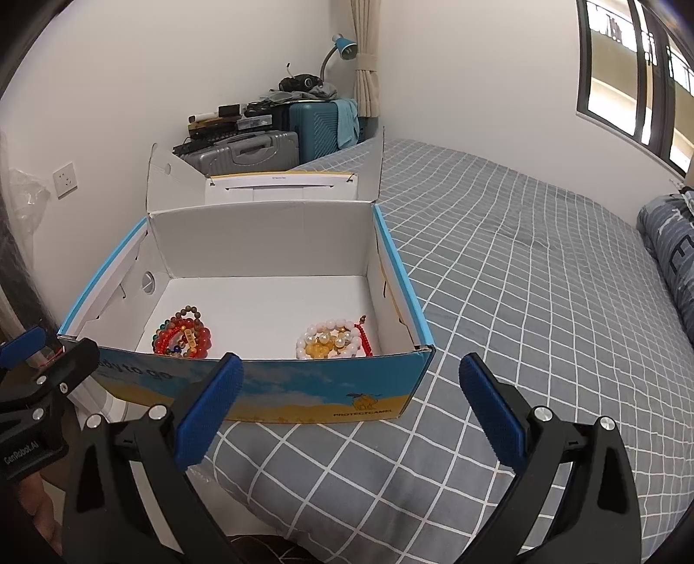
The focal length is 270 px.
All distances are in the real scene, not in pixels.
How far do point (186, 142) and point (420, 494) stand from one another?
113.0 centimetres

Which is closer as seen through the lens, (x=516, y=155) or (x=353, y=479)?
(x=353, y=479)

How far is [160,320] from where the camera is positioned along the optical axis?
0.302m

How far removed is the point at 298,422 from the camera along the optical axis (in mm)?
221

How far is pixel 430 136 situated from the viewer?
1.116 m

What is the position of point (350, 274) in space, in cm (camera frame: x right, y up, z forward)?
(-0.6, 1.3, 40.1)

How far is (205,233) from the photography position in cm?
33.1

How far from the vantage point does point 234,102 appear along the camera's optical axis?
834 millimetres

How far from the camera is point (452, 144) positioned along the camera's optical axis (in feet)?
3.529

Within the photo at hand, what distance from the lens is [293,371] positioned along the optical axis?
0.527 ft

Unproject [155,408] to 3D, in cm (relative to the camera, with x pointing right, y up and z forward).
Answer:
(-6.2, -3.9, 5.9)

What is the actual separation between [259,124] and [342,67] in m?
0.635

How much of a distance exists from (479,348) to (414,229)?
32.5cm

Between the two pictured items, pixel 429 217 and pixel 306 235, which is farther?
pixel 429 217

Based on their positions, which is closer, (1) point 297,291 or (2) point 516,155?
(1) point 297,291

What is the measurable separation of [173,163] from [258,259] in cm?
24.9

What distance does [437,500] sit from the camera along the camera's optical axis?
0.165 m
